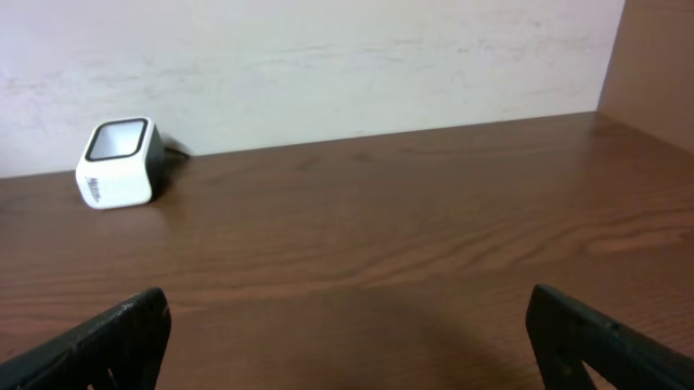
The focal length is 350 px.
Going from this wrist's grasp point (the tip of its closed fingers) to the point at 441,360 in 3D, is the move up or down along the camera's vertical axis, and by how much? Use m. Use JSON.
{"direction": "down", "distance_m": 0.086}

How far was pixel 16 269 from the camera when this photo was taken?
0.376 m

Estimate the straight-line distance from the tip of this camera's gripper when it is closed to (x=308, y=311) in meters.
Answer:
0.218

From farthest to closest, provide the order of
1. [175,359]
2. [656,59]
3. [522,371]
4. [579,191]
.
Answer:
[656,59], [579,191], [175,359], [522,371]

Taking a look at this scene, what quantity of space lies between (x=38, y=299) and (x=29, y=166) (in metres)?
0.356

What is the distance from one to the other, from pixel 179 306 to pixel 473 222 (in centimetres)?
30.7

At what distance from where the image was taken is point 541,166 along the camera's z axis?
47.8 centimetres

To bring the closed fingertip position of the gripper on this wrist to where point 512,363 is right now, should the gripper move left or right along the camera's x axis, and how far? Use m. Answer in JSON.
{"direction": "right", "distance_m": 0.119}

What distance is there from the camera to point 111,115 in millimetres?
544

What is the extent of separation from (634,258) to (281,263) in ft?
1.098

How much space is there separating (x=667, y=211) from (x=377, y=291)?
13.13 inches

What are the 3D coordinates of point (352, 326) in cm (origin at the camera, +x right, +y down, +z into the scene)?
(0.7, 10.8, 28.4)

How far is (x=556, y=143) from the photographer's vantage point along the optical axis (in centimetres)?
53.4

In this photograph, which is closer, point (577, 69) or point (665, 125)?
point (665, 125)

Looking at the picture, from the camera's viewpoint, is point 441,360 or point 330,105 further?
point 330,105

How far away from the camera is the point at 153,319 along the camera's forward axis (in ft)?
0.284

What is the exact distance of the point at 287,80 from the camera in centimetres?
54.4

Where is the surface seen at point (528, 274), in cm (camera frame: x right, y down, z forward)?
(16.7, 7.3, 31.7)

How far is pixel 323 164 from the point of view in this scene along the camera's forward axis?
531 millimetres

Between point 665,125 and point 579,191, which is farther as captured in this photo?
point 665,125

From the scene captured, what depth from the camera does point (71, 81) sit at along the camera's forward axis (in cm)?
51.4

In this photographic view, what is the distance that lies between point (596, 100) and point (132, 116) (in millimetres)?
780

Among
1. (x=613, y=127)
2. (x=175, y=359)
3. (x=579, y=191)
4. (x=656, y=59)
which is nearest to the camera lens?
(x=175, y=359)

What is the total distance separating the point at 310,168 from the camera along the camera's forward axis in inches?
20.62

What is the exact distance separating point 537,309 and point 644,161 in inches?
20.58

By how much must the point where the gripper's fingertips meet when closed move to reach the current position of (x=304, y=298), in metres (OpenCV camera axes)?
(-0.035, 0.058, 0.218)

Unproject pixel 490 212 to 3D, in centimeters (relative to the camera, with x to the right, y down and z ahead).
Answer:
(16.6, 2.2, 39.8)
